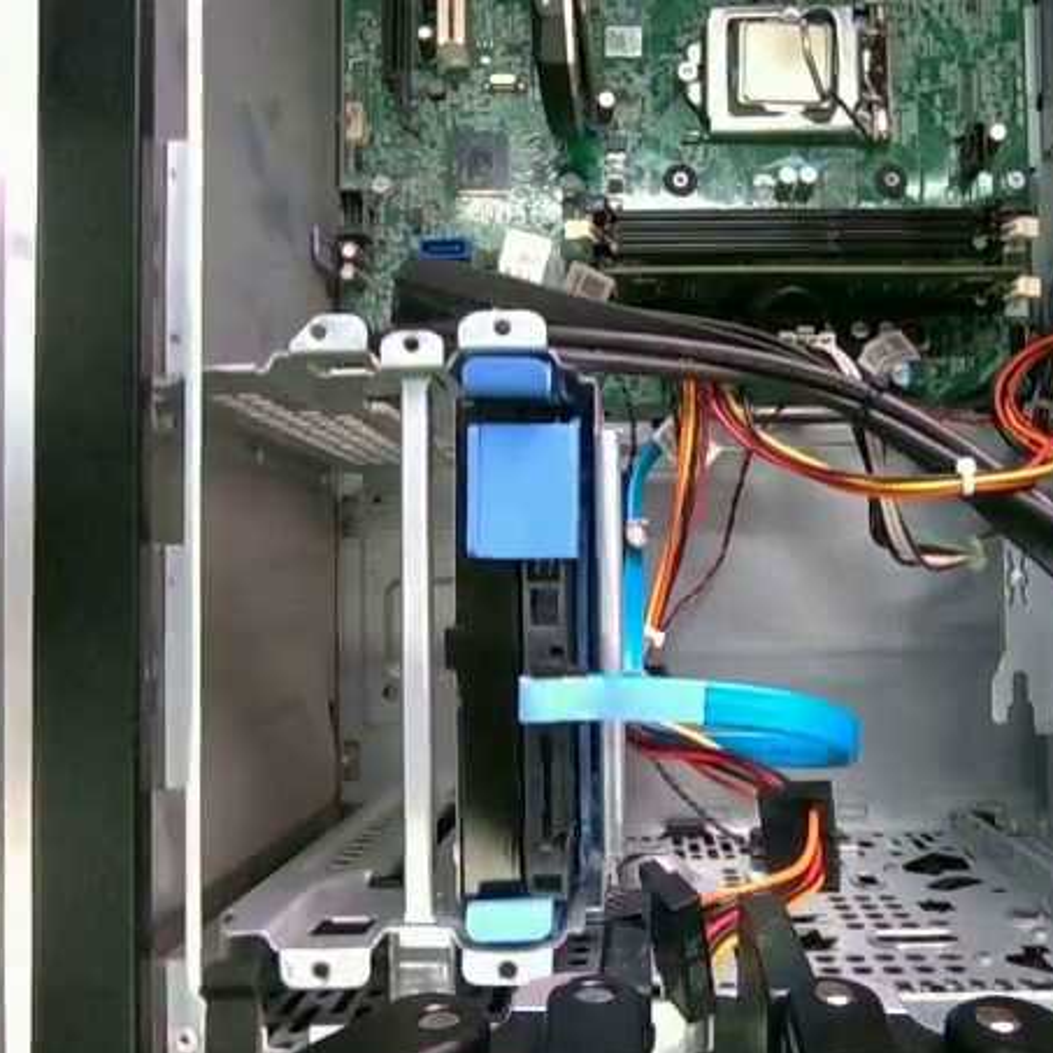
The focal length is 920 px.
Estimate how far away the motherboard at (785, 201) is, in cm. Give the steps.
Real size ≈ 23.9 cm
Edge pixels: (342, 201), (1028, 201)
Size in the image = 1028 − 342 = 686 px
Depth = focal length × real size ÷ size in the image = 920 × 23.9 ÷ 686 = 32.1 cm
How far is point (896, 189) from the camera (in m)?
0.322
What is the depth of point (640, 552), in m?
0.262
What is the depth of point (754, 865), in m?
0.280
